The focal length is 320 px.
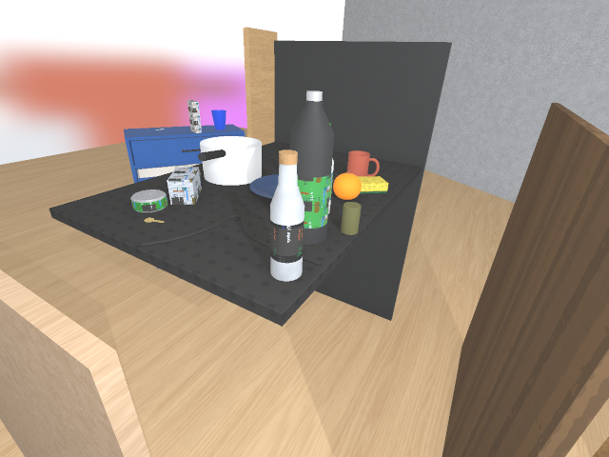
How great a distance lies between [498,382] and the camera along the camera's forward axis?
0.65m

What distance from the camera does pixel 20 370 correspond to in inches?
15.27

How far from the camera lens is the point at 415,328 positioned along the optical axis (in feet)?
5.40

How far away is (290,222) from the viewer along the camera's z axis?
0.54 metres

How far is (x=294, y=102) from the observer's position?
1.49m

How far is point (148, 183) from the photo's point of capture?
1016 millimetres

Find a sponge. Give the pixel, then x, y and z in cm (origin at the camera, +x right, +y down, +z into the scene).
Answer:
[373, 185], at (21.6, -13.5, 99.9)

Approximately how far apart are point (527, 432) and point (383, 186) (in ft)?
2.35

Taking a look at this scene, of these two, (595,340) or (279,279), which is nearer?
(595,340)

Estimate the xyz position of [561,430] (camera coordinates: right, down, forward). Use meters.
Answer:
(0.273, 0.214, 0.339)

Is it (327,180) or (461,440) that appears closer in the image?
(327,180)

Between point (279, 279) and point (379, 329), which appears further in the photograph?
point (379, 329)

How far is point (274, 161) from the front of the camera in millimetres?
1295

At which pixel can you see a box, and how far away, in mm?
(185,186), 854 mm

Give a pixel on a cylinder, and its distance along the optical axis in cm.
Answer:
(350,218), 73.8 cm

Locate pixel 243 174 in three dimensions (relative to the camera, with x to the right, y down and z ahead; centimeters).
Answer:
(-19.7, -17.2, 102.4)

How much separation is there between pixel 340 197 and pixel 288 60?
838 millimetres

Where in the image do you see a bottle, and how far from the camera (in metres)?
[313,166], 0.630 metres

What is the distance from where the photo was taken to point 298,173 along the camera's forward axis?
646 millimetres

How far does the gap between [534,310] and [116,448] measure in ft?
2.03

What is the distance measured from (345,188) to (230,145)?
0.49 m
